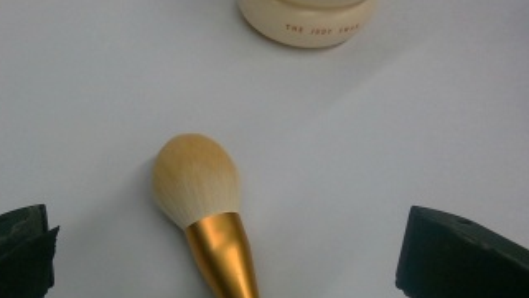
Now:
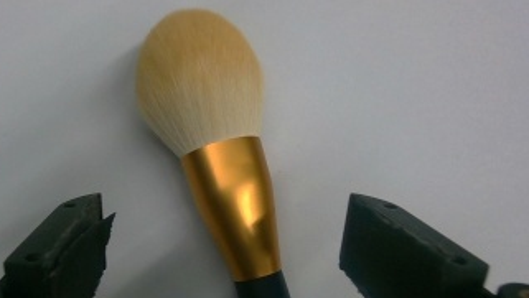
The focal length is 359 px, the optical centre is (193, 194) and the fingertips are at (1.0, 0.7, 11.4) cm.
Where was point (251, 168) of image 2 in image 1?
[234, 233]
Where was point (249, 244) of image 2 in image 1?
[236, 286]
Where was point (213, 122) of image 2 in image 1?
[205, 203]
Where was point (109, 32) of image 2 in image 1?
[132, 150]
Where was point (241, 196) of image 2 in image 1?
[228, 252]
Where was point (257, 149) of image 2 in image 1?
[237, 221]
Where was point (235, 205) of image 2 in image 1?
[224, 259]
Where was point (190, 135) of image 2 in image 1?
[190, 213]
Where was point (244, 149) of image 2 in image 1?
[228, 220]
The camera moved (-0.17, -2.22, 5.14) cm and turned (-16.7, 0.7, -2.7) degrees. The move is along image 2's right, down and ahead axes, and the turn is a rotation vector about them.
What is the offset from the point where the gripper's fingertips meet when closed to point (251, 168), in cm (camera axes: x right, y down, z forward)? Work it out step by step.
Match in image 1: (234, 233)
Lens distortion: small
Without the rotation = (234, 233) rotated by (16.7, -0.7, 2.7) degrees = (231, 129)
Shift in y = 129 − 168 = -39 px
Pixels from centre = 129 − 194 = -65 px
Depth = (focal length × move down − pixels from centre × move ahead) / shift = (359 × (-2.22) − (-65) × 5.14) / (-39) = (-796.98 − (-334.1)) / (-39) = -462.88 / (-39) = 11.9 cm
Right of the camera = (x − centre x) × depth / focal length = (251 − 193) × 11.9 / 359 = 1.9 cm
Down from the camera = (y − centre y) × depth / focal length = (168 − 194) × 11.9 / 359 = -0.9 cm
From the fingertips = (right, down, depth) − fingertips = (1.9, -0.9, 11.9) − (1.0, 0.7, 11.4) = (0.9, -1.6, 0.5) cm
Between the fingers? maybe
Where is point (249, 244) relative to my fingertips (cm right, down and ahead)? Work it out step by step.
Match in image 1: (236, 286)
Lens distortion: small
Without the rotation = (236, 286) rotated by (16.7, -0.7, 2.7) degrees = (228, 181)
Shift in y = 181 − 244 = -63 px
Pixels from centre = 181 − 194 = -13 px
Depth = (focal length × move down − pixels from centre × move ahead) / shift = (359 × (-2.22) − (-13) × 5.14) / (-63) = (-796.98 − (-66.82)) / (-63) = -730.16 / (-63) = 11.6 cm
Right of the camera = (x − centre x) × depth / focal length = (249 − 193) × 11.6 / 359 = 1.8 cm
Down from the camera = (y − centre y) × depth / focal length = (244 − 194) × 11.6 / 359 = 1.6 cm
From the fingertips = (right, down, depth) − fingertips = (1.8, 1.6, 11.6) − (1.0, 0.7, 11.4) = (0.8, 0.9, 0.2) cm
Between the fingers? yes
